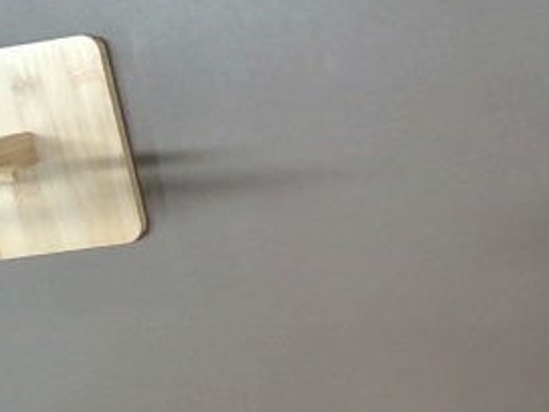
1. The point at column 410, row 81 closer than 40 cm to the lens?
nope
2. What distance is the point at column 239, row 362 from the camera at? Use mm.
Maybe 655 mm.
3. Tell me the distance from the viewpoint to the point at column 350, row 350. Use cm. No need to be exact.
Looks like 63 cm.
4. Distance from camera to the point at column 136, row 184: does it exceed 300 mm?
yep
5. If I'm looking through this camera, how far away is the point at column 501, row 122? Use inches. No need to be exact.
22 in or so.
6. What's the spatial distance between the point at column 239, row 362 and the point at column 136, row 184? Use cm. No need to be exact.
Around 17 cm, point to point.
